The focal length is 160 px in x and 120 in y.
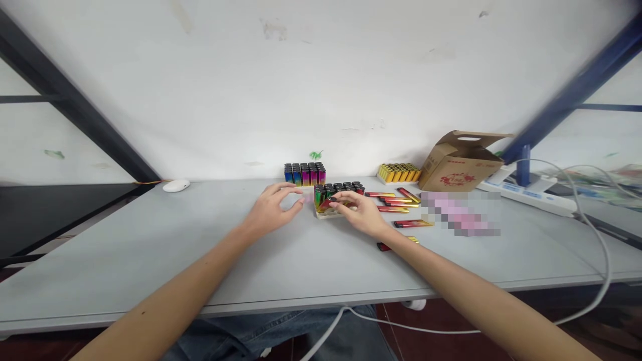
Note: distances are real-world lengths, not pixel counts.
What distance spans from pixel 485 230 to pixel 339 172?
15.54 inches

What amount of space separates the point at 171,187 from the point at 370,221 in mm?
551

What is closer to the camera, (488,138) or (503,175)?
(488,138)

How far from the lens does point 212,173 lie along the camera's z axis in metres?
0.516

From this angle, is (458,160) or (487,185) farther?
(487,185)

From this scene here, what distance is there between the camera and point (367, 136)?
0.459m

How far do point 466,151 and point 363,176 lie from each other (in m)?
0.303

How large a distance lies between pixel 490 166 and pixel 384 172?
242 millimetres

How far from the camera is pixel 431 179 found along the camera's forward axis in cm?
45.6

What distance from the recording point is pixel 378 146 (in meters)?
0.488

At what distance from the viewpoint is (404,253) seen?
253mm

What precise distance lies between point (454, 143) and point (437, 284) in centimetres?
42.1

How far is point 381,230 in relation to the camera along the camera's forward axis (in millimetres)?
274

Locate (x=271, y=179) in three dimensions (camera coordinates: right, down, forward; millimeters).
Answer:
(-173, -6, 525)

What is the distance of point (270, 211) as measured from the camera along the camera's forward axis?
26.4 cm

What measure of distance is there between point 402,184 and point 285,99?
47.0 centimetres

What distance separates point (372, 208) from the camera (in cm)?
29.1

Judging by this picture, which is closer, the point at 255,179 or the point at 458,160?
the point at 458,160

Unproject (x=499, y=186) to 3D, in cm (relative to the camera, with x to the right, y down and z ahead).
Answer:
(51.9, 2.3, 47.3)

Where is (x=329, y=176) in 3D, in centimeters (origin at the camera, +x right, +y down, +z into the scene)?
(1.9, -2.3, 56.2)

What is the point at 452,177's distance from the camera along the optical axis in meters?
0.433
